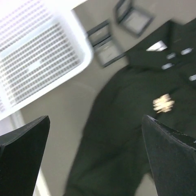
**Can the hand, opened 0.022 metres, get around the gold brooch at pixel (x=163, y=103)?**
No

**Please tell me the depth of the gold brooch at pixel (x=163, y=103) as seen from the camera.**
40.4 centimetres

